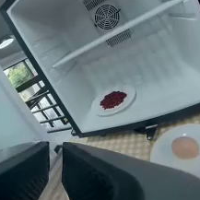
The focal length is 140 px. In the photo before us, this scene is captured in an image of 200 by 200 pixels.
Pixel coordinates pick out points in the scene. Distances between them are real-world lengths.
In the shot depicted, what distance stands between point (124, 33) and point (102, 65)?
0.462ft

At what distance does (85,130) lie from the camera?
1.439 feet

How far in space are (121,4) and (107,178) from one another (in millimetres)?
480

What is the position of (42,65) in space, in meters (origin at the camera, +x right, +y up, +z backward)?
(-0.148, 0.089, -0.337)

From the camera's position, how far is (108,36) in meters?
0.30

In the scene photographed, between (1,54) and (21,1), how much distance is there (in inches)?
147.53

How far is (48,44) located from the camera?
380 mm

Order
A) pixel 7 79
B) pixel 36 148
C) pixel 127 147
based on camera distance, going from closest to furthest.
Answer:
pixel 36 148
pixel 127 147
pixel 7 79

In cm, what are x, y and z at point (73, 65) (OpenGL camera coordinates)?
(-9.2, 12.1, -48.2)

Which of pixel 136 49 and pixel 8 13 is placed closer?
pixel 8 13

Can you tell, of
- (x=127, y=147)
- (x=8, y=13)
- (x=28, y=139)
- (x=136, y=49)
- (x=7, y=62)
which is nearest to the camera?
(x=8, y=13)

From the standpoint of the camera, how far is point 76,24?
1.487ft

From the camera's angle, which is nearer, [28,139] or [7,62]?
[28,139]

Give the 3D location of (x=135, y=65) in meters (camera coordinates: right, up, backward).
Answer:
(0.133, 0.122, -0.508)

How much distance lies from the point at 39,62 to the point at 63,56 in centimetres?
12.3

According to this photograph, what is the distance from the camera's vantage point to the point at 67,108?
39.8cm

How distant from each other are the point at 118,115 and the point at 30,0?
0.40m

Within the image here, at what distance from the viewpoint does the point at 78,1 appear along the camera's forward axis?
407mm

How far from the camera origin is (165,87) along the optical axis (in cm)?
41.7

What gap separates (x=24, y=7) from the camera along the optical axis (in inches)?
11.05

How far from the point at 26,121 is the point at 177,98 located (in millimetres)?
1573

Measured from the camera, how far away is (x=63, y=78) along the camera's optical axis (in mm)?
406

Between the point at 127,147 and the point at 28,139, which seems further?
the point at 28,139
